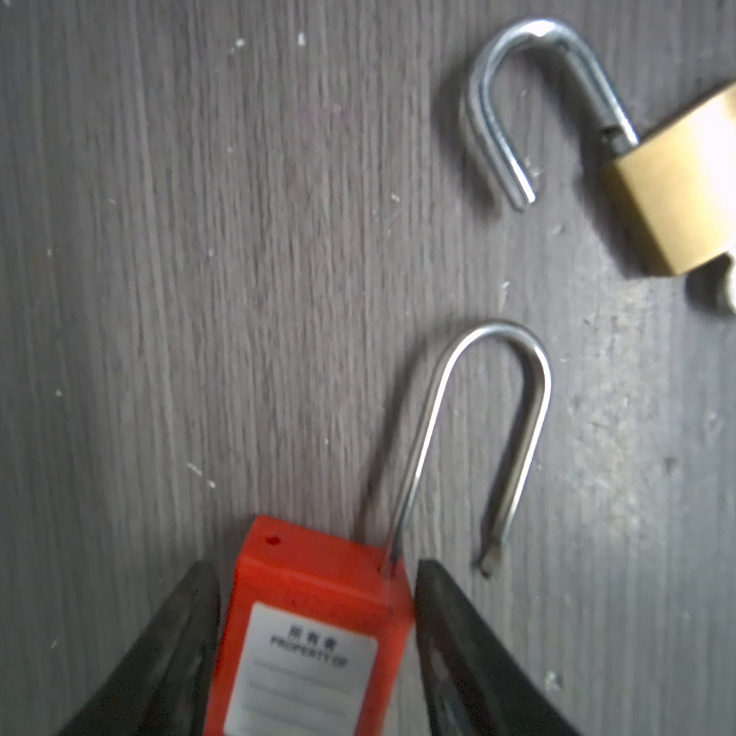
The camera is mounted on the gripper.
If the red padlock at <321, 604> had been mistakenly moved to exactly where the brass padlock at <734, 167> is, which way would it need to go back in the image, right or left?
left
To move the red padlock at <321, 604> onto the spot of the brass padlock at <734, 167> by the shortest path, which way does it go in the image, left or right?
right
If objects in the photo were listed from top to bottom, which of the red padlock at <321, 604> or the brass padlock at <734, 167> would come later?
the red padlock
